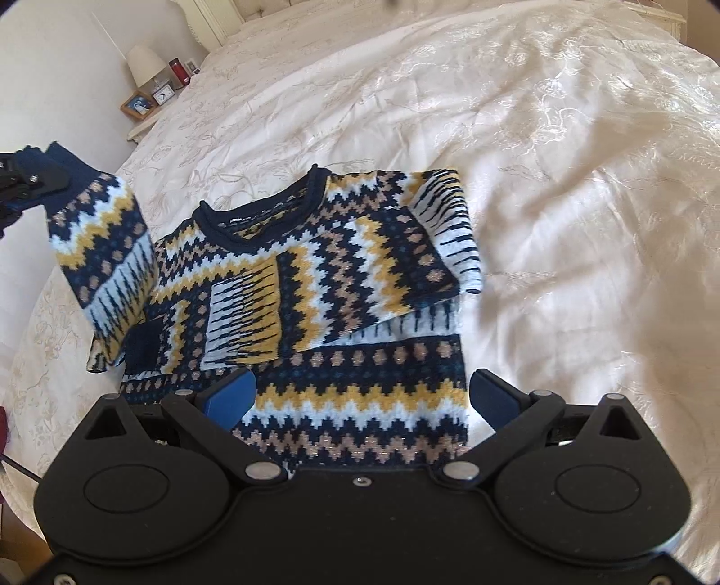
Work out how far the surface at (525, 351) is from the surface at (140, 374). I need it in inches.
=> around 15 inches
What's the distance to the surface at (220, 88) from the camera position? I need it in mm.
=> around 772 millimetres
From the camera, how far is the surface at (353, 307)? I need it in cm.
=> around 26 centimetres
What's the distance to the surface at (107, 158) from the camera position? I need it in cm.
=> around 116 centimetres
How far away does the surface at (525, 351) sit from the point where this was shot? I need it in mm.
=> around 209 millimetres
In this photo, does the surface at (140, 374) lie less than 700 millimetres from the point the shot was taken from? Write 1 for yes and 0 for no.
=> 1
